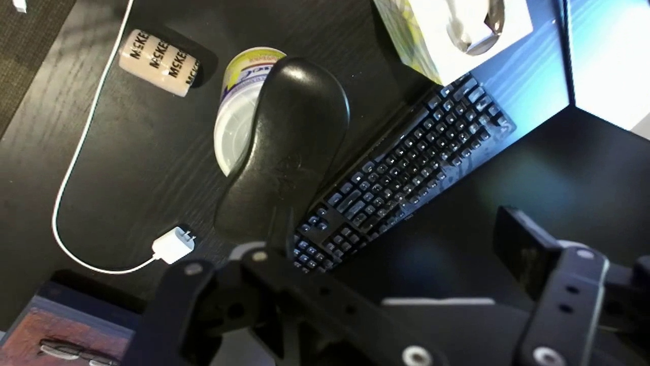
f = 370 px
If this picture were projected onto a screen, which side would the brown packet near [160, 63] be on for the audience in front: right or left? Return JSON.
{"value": "left"}

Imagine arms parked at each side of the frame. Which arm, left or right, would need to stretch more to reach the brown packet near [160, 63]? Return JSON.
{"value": "right"}

